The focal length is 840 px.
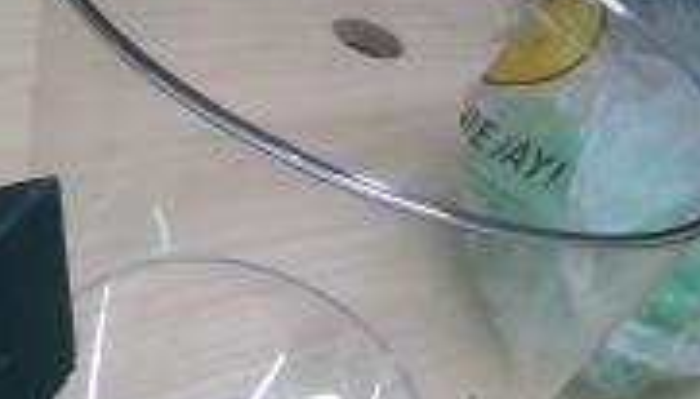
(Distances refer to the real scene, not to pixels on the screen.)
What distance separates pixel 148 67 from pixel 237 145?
0.020 m

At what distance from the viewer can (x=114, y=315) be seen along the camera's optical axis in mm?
159

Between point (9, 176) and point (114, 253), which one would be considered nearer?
point (114, 253)

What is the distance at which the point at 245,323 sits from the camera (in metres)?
0.147

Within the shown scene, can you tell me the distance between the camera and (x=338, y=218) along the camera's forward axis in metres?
0.129

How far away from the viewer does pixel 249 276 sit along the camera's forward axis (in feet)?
0.461

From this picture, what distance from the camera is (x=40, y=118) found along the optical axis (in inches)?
6.56

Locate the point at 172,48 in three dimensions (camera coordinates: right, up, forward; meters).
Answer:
(-0.047, 0.040, 0.222)

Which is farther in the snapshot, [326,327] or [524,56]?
[524,56]

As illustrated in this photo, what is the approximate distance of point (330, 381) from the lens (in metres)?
0.153

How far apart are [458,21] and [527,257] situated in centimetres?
12.0

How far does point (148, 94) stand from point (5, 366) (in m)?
0.061

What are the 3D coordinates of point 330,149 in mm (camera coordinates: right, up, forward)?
(-6, 16, 258)

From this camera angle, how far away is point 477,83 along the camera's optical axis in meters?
0.238

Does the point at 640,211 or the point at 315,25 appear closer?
the point at 640,211

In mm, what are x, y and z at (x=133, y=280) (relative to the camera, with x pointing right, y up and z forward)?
(-39, -15, 152)

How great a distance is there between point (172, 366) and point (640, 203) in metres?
0.116

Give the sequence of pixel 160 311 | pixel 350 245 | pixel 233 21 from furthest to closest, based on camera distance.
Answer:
pixel 233 21 → pixel 160 311 → pixel 350 245

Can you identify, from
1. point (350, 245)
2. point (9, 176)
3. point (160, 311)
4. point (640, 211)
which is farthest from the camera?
point (9, 176)

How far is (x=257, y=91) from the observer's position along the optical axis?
9.61 inches

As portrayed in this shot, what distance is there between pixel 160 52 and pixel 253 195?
10.4 centimetres

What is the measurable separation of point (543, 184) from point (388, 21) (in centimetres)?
6.3

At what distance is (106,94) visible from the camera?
140mm
